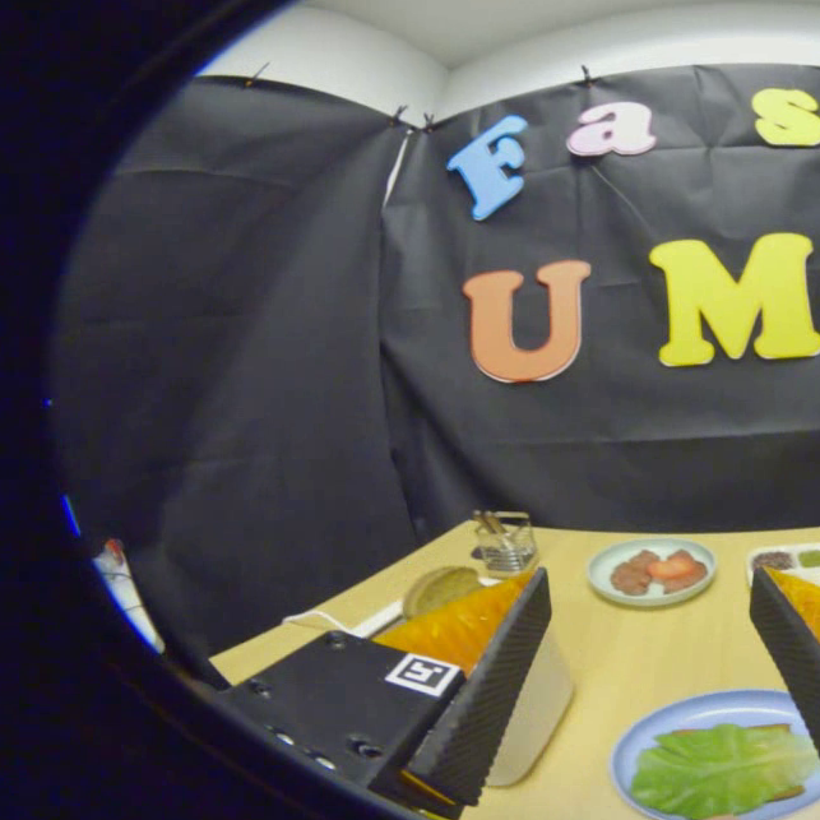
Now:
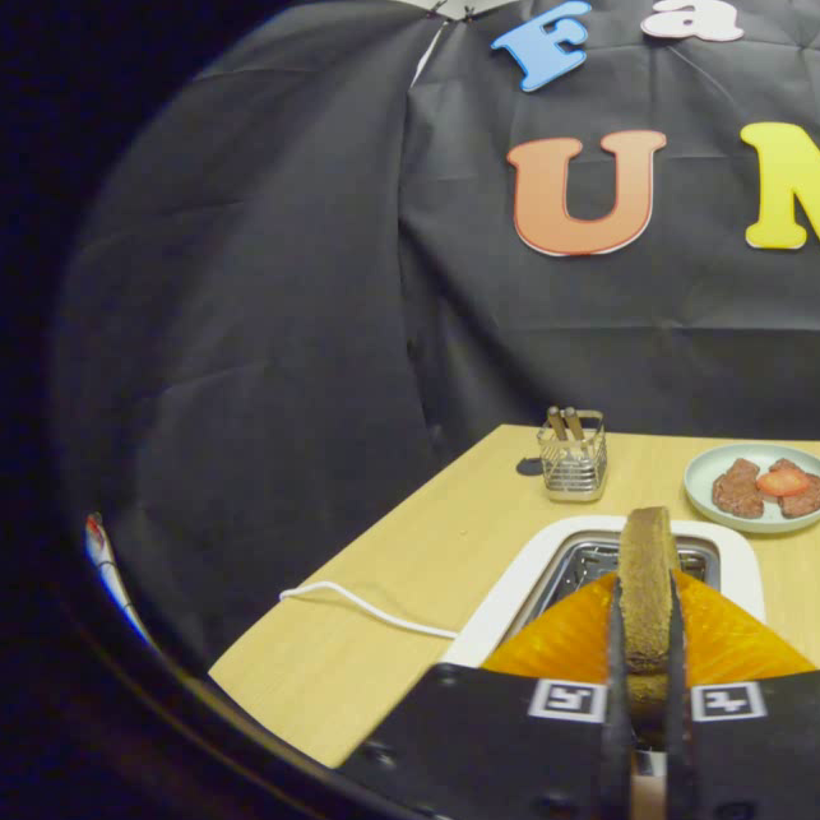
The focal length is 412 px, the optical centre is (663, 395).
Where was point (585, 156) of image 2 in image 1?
[525, 288]
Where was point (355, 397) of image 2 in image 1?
[349, 490]
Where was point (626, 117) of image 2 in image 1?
[557, 247]
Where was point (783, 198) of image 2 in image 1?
[690, 316]
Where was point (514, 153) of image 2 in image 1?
[468, 286]
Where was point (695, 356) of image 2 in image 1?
[623, 463]
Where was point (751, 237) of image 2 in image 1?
[664, 357]
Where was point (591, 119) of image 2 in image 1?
[528, 249]
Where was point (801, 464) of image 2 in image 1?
[693, 553]
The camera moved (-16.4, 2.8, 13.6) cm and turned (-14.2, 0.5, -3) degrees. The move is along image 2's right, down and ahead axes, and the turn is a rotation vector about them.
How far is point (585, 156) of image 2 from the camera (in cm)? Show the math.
In image 1: (525, 288)
Lens distortion: too large to triangulate
Depth by eye ≈ 69.4 cm
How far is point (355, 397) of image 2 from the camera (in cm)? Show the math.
In image 1: (349, 490)
Lens distortion: too large to triangulate
Depth by eye ≈ 66.2 cm
